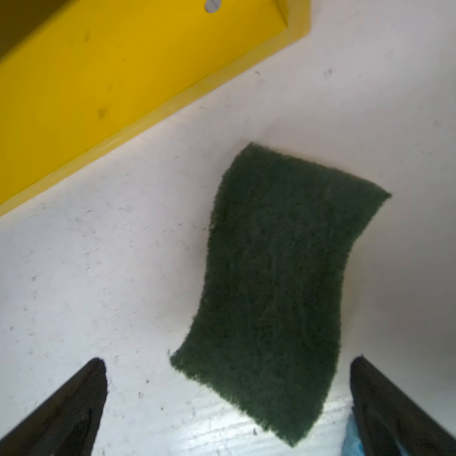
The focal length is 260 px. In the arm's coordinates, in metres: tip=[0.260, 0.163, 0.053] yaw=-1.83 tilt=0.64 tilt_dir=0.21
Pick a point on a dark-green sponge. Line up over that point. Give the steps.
Dark-green sponge: at (292, 212)
Spot straight below the gripper: (249, 344)
Error right in the image ≈ 0.021 m
Error up in the image ≈ 0.058 m
Image right, in the arm's axes = (cos(yaw), sin(yaw)) = (cos(-1.83), sin(-1.83)) = (-0.256, -0.967)
Image up, in the arm's axes = (-sin(yaw), cos(yaw)) = (0.967, -0.256)
Move = error right × image right + error up × image up = 0.021 × (-0.256, -0.967) + 0.058 × (0.967, -0.256) = (0.051, -0.035) m
New position = tip + move = (0.260, 0.163) + (0.051, -0.035) = (0.311, 0.128) m
Length of the move = √(0.051² + (-0.035)²) = 0.062 m
Already lined up (within 0.02 m)? 0.062 ≥ 0.02, so no
